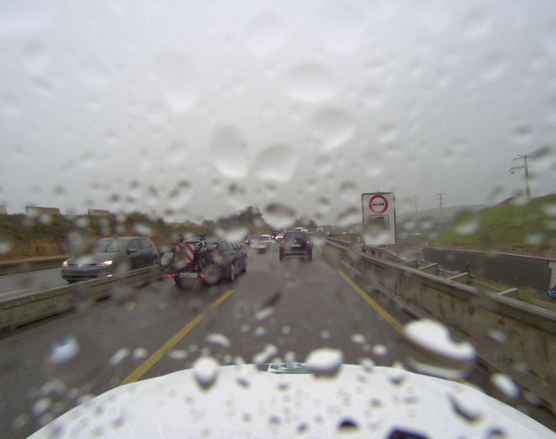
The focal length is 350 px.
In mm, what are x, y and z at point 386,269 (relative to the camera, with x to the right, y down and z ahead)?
(2511, 1143, 8112)

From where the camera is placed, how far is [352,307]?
43.4 feet

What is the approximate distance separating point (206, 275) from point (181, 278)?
0.67 m

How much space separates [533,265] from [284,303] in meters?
70.2

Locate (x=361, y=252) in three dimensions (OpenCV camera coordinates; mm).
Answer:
(3207, 1248, 13510)

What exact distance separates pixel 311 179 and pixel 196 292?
668 centimetres

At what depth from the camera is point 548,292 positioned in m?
56.0

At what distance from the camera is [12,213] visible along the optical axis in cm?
3069

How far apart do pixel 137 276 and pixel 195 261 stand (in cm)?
148

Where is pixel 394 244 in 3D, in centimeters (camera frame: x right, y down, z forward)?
(443, 94, 1331)

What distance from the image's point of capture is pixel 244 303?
920 centimetres

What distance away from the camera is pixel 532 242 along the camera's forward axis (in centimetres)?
6952

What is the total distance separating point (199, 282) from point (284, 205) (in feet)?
33.5

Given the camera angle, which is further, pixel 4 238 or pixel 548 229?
pixel 548 229

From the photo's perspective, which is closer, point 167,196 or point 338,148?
point 167,196

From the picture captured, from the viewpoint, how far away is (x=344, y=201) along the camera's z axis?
1366cm

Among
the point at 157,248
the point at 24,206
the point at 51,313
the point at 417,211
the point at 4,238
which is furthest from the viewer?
the point at 24,206

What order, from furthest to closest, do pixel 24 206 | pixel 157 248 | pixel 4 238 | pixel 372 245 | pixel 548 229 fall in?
pixel 548 229, pixel 24 206, pixel 4 238, pixel 372 245, pixel 157 248

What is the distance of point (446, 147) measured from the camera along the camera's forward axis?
1262cm

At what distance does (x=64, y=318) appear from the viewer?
6.62 metres

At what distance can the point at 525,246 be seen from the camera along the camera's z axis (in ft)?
235

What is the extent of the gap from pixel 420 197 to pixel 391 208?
110 centimetres

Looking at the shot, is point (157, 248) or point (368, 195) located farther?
point (368, 195)
